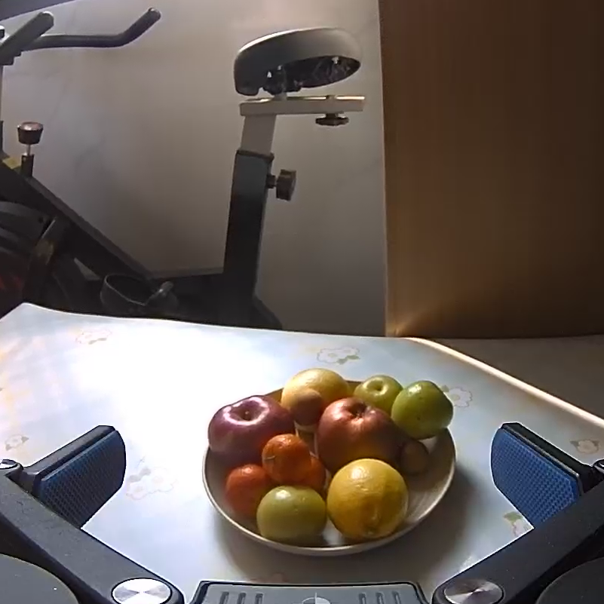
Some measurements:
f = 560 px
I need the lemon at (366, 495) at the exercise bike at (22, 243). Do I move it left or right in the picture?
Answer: left
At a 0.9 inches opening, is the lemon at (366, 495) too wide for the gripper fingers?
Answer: yes
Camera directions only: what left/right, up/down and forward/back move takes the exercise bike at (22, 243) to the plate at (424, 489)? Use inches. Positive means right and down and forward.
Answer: 26.8, 10.0, -25.7
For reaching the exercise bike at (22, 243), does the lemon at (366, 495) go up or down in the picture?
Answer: up
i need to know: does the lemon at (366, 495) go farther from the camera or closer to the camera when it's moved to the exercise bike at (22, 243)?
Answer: farther
